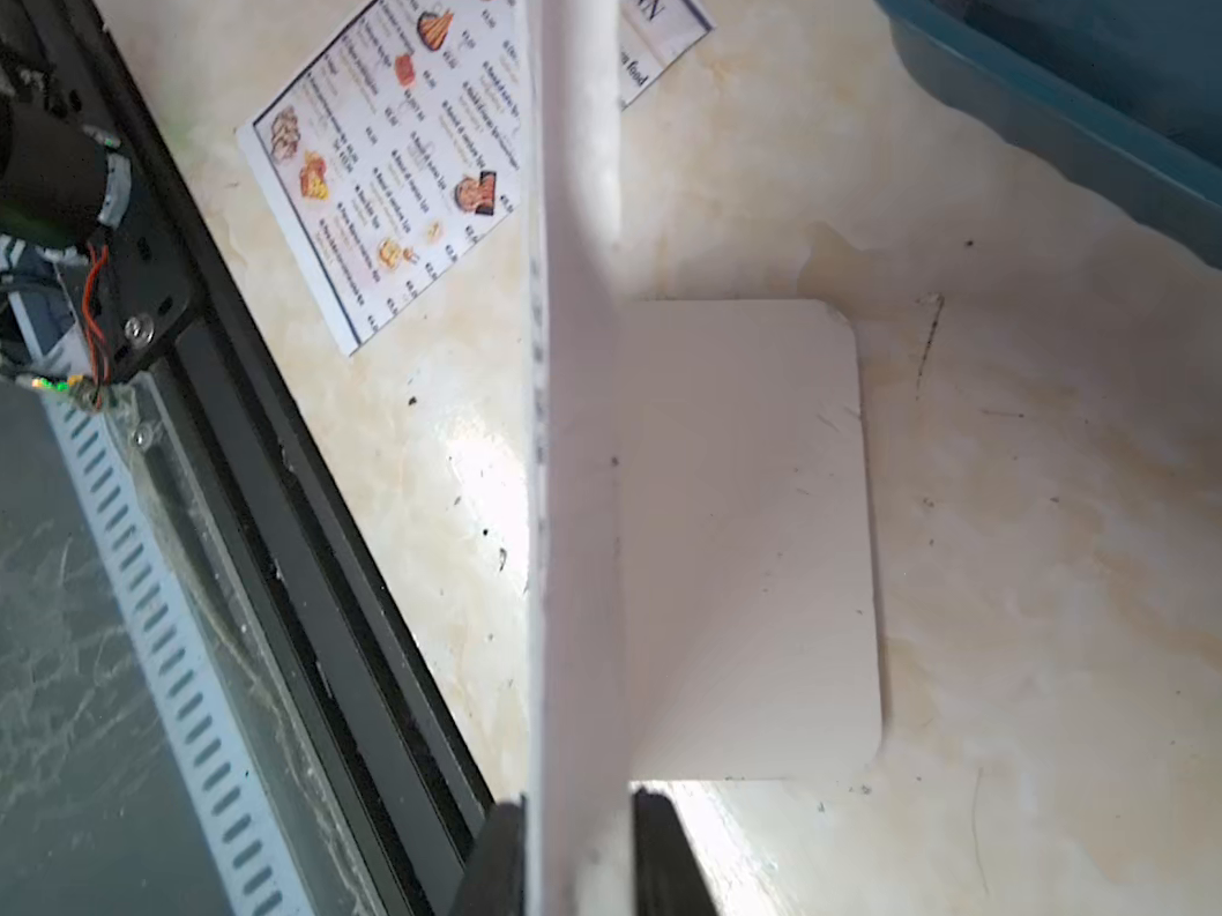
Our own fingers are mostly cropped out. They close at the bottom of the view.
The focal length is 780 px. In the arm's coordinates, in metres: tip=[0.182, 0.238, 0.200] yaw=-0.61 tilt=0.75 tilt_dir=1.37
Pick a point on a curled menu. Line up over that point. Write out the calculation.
Curled menu: pixel (385, 149)
Going straight down, the gripper lands at: (775, 679)
Offset right in the picture ~ -0.173 m
Offset up in the picture ~ 0.216 m
Picture right, in the arm's axes = (cos(yaw), sin(yaw)) = (cos(-0.61), sin(-0.61)) = (0.820, -0.573)
Picture up, in the arm's axes = (-sin(yaw), cos(yaw)) = (0.573, 0.820)
Move = offset right * picture right + offset up * picture up = -0.173 * (0.820, -0.573) + 0.216 * (0.573, 0.820) = (-0.018, 0.276) m
Target = tip + move = (0.182, 0.238) + (-0.018, 0.276) = (0.164, 0.514) m
Distance to move = sqrt((-0.018)**2 + 0.276**2) = 0.277 m
Lined up to begin with (within 0.02 m)? 0.277 >= 0.02, so no
